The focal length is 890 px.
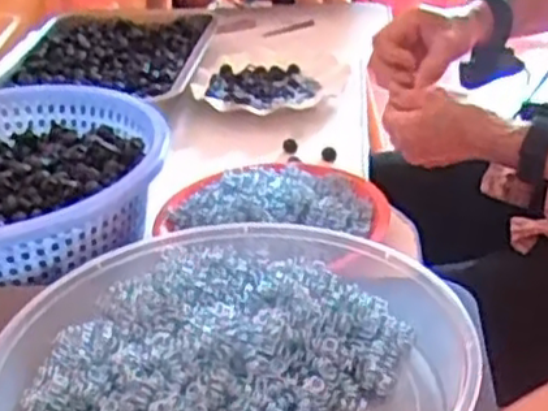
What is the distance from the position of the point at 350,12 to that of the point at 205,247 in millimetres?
976

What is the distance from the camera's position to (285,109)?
3.317ft

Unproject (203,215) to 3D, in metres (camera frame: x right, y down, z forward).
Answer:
(-0.059, 0.008, 0.738)

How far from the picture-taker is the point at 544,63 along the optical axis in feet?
3.312

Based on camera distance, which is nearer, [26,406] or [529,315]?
[26,406]

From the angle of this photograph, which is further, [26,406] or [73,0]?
[73,0]

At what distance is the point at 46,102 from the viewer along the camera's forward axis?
86.8 cm

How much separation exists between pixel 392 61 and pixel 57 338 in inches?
21.42

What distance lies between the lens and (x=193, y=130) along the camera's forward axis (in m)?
1.000

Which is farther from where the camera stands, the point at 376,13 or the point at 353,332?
the point at 376,13

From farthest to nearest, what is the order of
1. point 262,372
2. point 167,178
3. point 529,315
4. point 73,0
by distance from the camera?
1. point 73,0
2. point 167,178
3. point 529,315
4. point 262,372

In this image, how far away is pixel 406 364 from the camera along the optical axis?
45.7 centimetres

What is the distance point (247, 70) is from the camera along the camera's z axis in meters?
1.124

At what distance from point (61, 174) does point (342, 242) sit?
31.2 cm

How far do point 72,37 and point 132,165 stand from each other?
523 millimetres

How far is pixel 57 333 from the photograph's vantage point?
1.555 feet

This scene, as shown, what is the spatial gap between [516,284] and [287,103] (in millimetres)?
341

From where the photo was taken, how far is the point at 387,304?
19.13 inches

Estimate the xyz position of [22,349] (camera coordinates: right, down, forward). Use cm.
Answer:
(-13.0, 7.4, 45.7)

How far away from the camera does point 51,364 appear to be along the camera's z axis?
0.453 metres

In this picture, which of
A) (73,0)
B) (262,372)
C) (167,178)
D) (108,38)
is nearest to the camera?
(262,372)

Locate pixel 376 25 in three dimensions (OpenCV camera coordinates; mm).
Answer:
(163, -286, 1411)

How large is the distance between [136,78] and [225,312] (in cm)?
65.2
